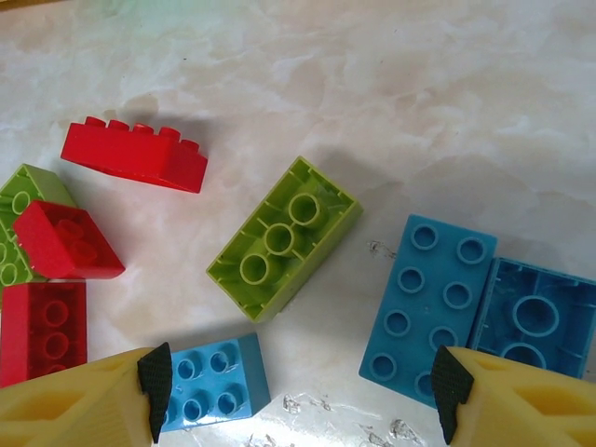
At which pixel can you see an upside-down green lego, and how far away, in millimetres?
(283, 237), 157 millimeters
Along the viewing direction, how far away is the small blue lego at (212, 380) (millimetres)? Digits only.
154
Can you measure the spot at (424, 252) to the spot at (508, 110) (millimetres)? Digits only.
73
